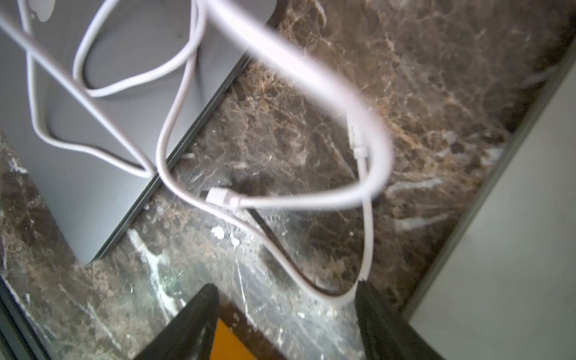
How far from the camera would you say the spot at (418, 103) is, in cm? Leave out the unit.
9.6

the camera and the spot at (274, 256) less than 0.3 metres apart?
Yes.

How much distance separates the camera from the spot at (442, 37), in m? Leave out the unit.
0.092

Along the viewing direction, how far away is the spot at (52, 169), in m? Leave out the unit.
0.152

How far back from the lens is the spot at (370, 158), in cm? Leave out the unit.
10.3

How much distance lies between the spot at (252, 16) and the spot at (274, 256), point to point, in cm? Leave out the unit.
12.2

